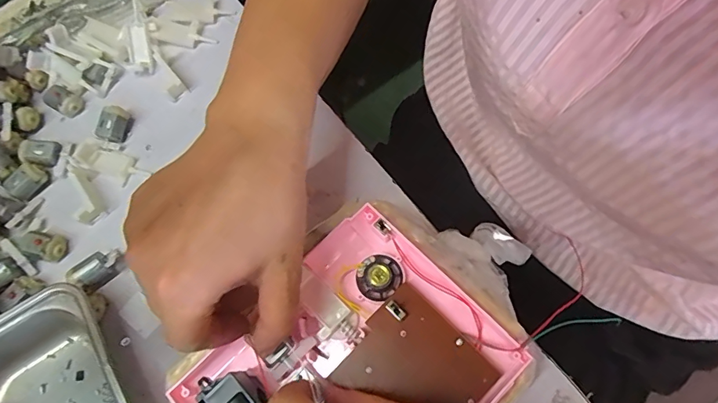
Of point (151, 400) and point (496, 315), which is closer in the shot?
point (496, 315)

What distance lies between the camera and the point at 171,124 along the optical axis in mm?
371

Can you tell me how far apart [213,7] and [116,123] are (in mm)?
137

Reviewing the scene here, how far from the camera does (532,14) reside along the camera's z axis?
0.743 ft

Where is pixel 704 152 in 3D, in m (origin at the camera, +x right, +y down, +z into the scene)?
(0.154, -0.022, 0.201)

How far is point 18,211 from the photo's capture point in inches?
13.43

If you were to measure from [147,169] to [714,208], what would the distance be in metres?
0.36

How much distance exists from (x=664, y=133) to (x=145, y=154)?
13.76 inches

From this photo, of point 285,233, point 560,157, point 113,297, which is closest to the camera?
point 285,233

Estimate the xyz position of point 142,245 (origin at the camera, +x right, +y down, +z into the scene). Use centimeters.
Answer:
(-9.6, 2.0, 20.0)

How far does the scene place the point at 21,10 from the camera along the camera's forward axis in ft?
1.34

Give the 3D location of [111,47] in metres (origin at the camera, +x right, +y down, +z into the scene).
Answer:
(-0.209, -0.130, 0.380)

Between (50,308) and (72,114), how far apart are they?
6.85 inches

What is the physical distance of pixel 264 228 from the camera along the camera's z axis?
8.18 inches

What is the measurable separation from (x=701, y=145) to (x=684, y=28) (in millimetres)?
52

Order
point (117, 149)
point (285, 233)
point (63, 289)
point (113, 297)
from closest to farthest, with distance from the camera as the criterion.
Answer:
point (285, 233) < point (63, 289) < point (113, 297) < point (117, 149)

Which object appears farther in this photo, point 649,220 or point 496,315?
point 496,315

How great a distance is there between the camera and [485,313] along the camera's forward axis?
262 millimetres

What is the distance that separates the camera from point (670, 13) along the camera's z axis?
192mm

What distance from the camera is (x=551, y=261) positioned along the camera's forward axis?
0.36 meters

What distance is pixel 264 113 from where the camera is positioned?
218mm

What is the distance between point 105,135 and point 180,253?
21.7cm

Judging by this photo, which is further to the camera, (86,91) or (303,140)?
(86,91)
